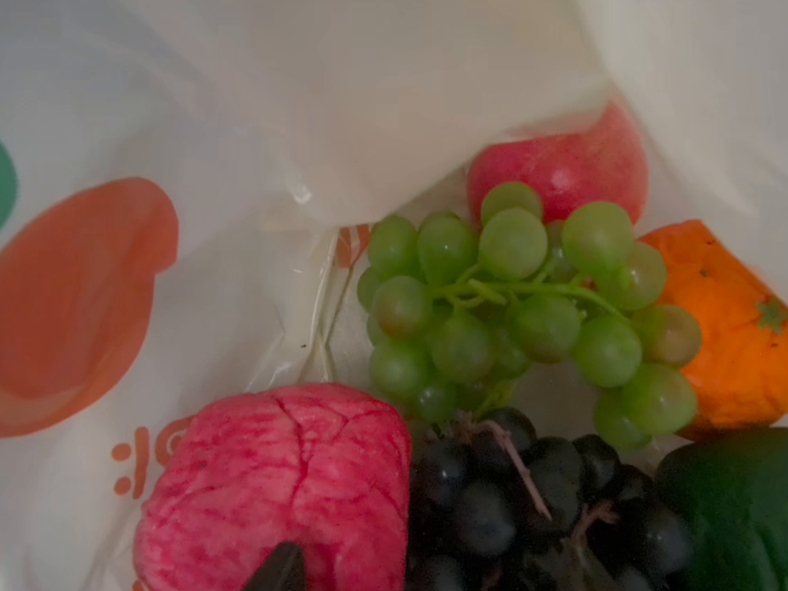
> how should u move the fingers to reach the pink wrinkly fruit (side, height, depth)
A rough figure will do. Use a full sentence.
The arm brings its fingertips to the pink wrinkly fruit by translating the gripper 31 mm to the left, 7 mm up and 8 mm forward.
